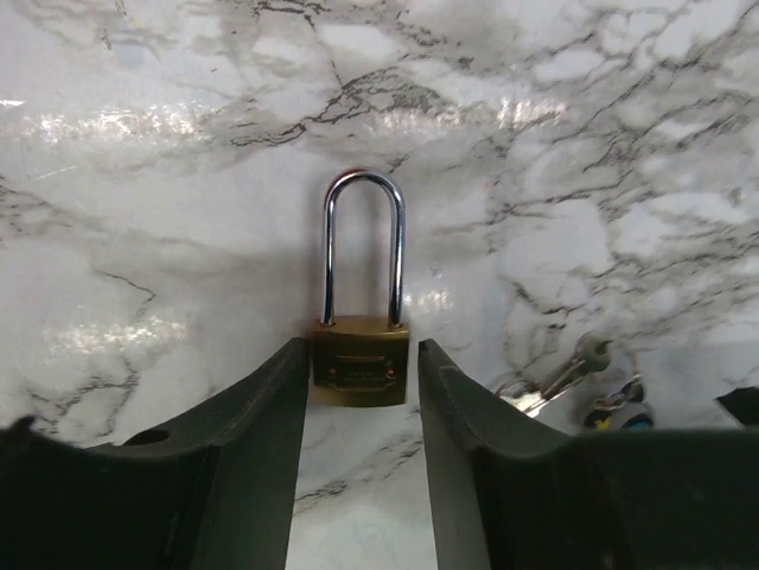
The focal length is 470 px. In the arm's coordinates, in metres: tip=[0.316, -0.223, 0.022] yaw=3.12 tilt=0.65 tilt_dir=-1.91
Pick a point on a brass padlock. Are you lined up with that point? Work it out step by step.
Brass padlock: pixel (359, 353)
Where the gripper would land if it went straight down: (362, 349)
Offset right in the picture ≈ -0.001 m
Offset up in the picture ≈ 0.000 m
Picture right, in the arm's axes = (cos(yaw), sin(yaw)) = (cos(3.12), sin(3.12)) = (-1.000, 0.022)
Picture up, in the arm's axes = (-sin(yaw), cos(yaw)) = (-0.022, -1.000)
Move = offset right × picture right + offset up × picture up = -0.001 × (-1.000, 0.022) + 0.000 × (-0.022, -1.000) = (0.001, 0.000) m
Target = tip + move = (0.316, -0.223) + (0.001, 0.000) = (0.317, -0.223) m
Distance to move = √(0.001² + 0.000²) = 0.001 m
Lined up (within 0.02 m)? 0.001 < 0.02, so yes
